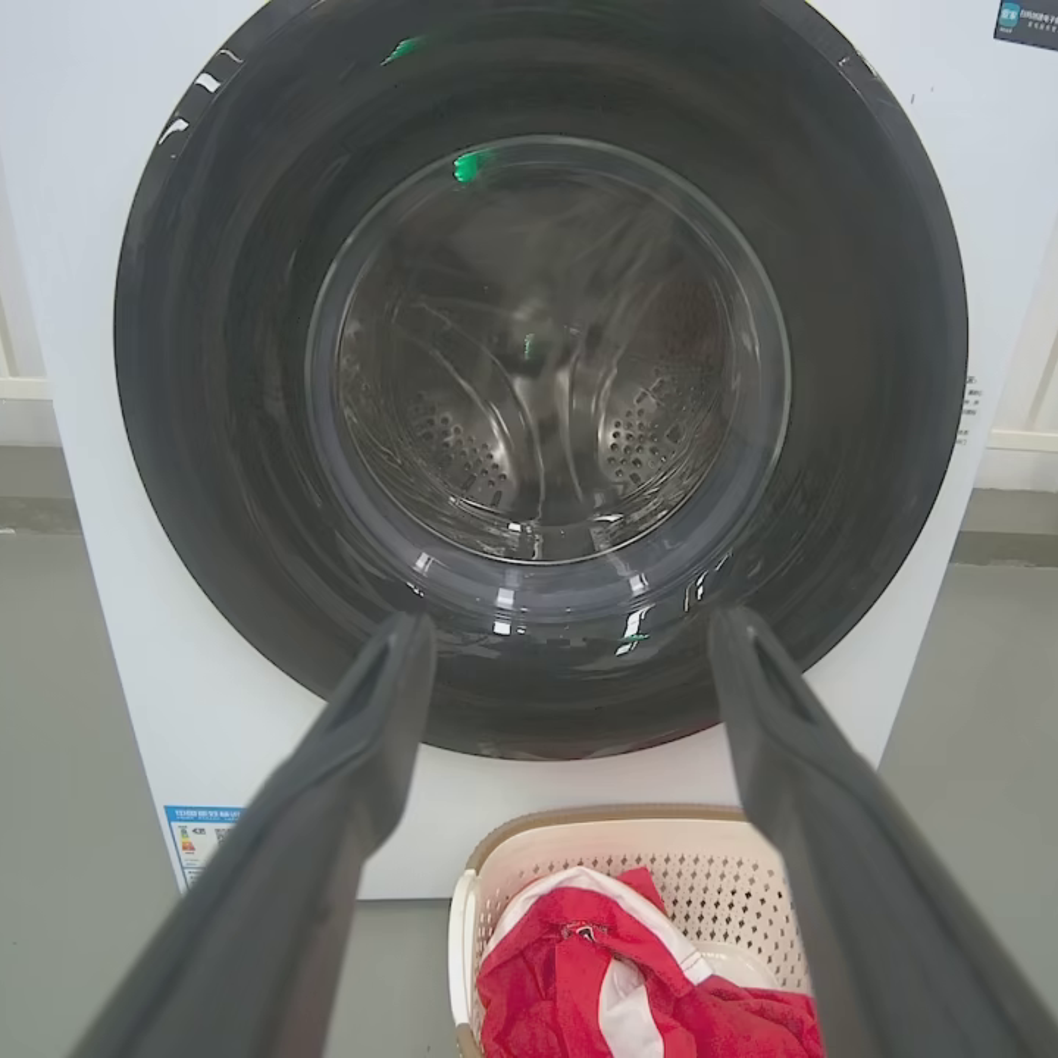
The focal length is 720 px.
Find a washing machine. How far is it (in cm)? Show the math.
Pixel: (534, 281)
Edge pixels: (65, 448), (980, 448)
Apparent size = 980 - 65 = 915 px
Actual size ≈ 61.2 cm
Distance = focal length · actual size / apparent size = 720 · 61.2 / 915 = 48.2 cm
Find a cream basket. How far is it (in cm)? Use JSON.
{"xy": [717, 869], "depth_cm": 63.2}
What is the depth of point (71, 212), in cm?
39.2
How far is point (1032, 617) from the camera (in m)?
1.291
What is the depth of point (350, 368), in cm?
47.1
